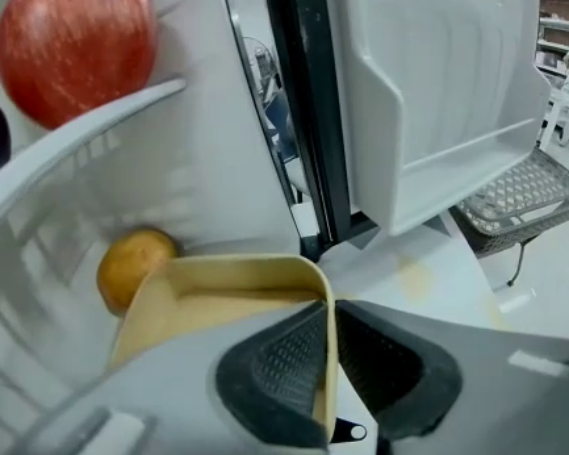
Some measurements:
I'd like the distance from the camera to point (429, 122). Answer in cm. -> 15.3 centimetres
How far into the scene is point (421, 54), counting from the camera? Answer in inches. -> 4.1 inches
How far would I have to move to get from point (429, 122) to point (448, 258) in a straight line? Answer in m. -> 0.170 metres
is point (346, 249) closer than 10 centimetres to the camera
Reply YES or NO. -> NO
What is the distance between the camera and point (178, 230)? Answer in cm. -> 21.7 centimetres
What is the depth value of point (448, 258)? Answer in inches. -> 7.8 inches
